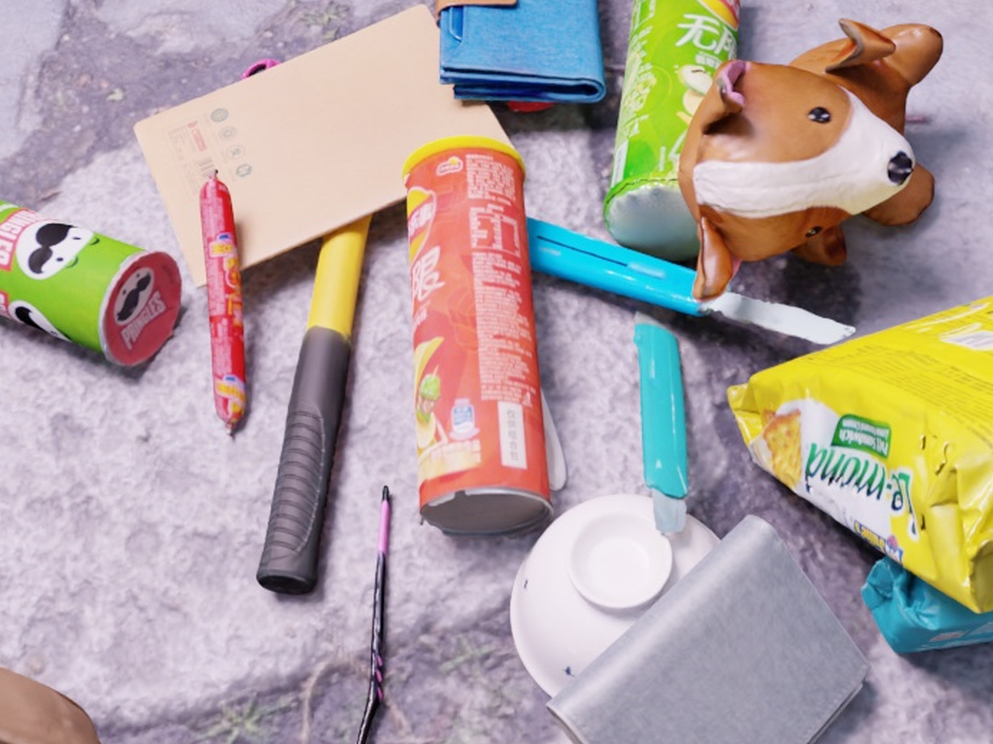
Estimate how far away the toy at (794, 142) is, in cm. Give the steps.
Edge pixels: (840, 20), (840, 264)
Physical size ≈ 13.0 cm
Size in pixels = 264 - 20 = 244 px
Focal length ≈ 1310 px
Depth = focal length × physical size / size in pixels = 1310 × 13.0 / 244 = 69.8 cm
